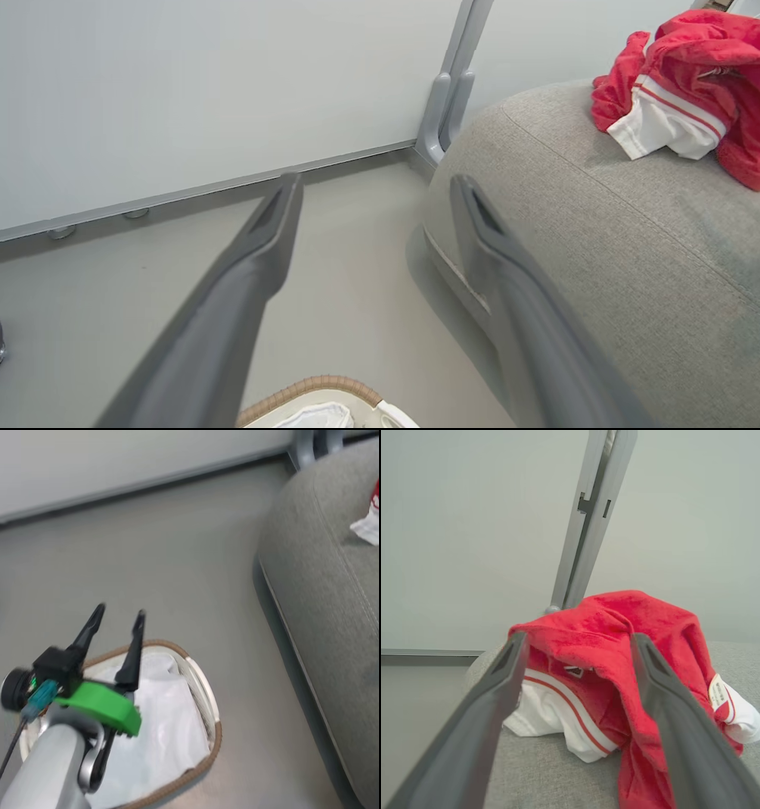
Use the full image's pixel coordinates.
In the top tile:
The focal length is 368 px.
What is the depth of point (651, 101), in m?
0.335
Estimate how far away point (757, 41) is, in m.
0.318
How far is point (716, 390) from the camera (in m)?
0.274
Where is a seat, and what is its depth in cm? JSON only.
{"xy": [636, 245], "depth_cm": 32.5}
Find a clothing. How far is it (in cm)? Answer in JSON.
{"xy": [713, 79], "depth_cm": 32.6}
